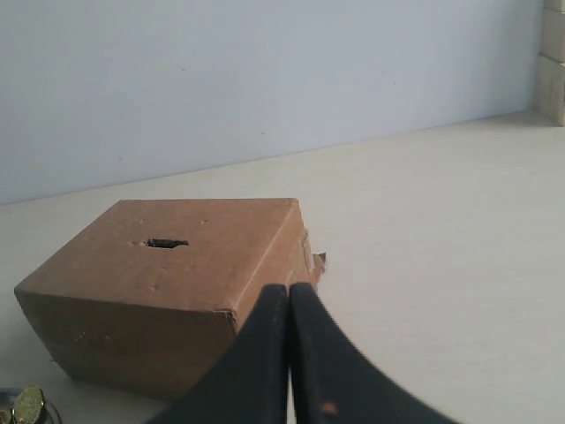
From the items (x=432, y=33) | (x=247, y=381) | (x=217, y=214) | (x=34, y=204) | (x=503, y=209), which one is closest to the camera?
(x=247, y=381)

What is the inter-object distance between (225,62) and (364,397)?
0.616 m

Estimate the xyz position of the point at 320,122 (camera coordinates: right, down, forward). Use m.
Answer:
(0.060, -0.112, 0.674)

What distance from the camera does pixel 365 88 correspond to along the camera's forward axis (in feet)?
2.113

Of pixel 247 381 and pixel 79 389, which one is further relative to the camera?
pixel 79 389

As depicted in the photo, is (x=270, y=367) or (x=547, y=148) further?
(x=547, y=148)

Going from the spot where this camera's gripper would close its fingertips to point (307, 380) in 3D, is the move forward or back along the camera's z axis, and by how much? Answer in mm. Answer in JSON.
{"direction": "back", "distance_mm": 47}

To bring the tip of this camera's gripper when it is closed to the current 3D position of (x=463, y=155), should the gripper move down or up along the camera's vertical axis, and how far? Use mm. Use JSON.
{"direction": "up", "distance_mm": 85}

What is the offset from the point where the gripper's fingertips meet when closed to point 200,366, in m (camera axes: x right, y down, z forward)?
(-0.055, 0.081, 0.174)

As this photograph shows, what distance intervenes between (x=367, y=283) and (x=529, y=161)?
0.278m

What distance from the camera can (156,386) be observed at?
13.22 inches

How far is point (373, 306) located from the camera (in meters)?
0.379

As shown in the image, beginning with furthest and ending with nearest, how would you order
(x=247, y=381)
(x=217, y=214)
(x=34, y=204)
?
(x=34, y=204) → (x=217, y=214) → (x=247, y=381)

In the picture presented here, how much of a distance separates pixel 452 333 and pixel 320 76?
1.367 feet

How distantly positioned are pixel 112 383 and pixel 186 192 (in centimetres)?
33.7

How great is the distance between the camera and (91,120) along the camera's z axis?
2.266 feet

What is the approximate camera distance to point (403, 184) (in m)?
0.543

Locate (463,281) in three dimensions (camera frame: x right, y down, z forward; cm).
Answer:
(15.9, 7.5, 38.2)

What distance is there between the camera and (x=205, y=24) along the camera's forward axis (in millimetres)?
609

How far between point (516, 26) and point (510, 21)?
12 mm

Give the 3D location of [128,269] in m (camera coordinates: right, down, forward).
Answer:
(-0.113, 0.055, 0.323)

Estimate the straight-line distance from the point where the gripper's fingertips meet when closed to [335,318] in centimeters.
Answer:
27.1

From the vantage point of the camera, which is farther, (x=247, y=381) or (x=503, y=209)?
(x=503, y=209)

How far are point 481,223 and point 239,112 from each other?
383 millimetres

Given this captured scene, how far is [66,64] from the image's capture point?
647mm

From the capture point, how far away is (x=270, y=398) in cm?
6.7

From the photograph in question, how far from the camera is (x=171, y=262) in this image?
1.041ft
